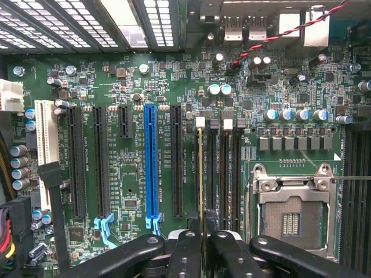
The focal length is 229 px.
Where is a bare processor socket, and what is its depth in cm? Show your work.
Location: (292, 214)
Edge pixels: (257, 211), (335, 212)
Apparent size = √((335 − 257)² + (212 − 211)²) = 78 px
Actual size ≈ 6.8 cm
Depth = focal length × actual size / apparent size = 229 × 6.8 / 78 = 20.0 cm
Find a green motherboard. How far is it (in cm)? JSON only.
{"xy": [139, 75], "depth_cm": 18.4}
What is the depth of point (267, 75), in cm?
17.3
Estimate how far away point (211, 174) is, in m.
0.188
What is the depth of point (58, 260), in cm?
18.6
